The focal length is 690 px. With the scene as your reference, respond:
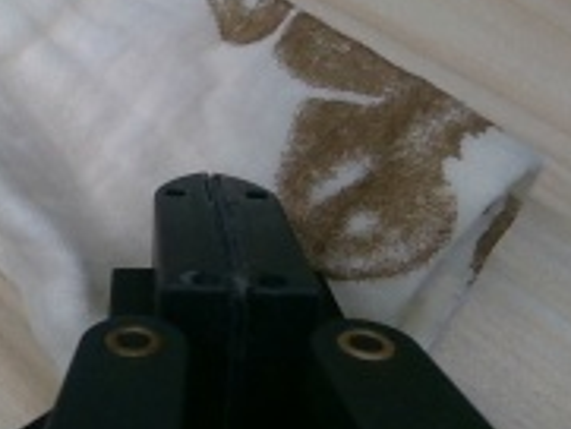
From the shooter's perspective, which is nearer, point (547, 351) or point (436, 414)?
point (436, 414)

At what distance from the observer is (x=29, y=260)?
0.091 meters

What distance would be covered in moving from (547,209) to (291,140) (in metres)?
0.052

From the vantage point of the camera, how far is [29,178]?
3.92 inches

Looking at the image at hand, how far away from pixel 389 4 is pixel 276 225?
0.248 ft

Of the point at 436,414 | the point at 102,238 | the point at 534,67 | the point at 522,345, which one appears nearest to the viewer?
the point at 436,414

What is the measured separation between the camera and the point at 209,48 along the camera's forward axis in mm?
121

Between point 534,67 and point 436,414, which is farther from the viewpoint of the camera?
point 534,67

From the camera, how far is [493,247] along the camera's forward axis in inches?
4.29

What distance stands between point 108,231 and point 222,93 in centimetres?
3.2

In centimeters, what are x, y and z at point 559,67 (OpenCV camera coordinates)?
(5.2, -2.9, 14.5)

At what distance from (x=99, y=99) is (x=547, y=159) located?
82mm

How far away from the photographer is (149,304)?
0.082 metres

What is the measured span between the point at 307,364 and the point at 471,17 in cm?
9.7

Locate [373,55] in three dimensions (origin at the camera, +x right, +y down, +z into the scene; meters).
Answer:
(0.014, -0.026, 0.115)

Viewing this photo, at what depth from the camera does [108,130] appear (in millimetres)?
110

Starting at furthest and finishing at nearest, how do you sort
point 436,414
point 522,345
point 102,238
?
point 522,345 > point 102,238 > point 436,414

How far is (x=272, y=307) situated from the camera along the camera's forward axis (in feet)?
0.246

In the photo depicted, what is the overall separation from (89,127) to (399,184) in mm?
49

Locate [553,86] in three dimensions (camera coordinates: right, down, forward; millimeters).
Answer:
(50, -25, 143)

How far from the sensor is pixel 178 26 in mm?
124

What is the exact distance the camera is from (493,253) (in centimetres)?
11.2
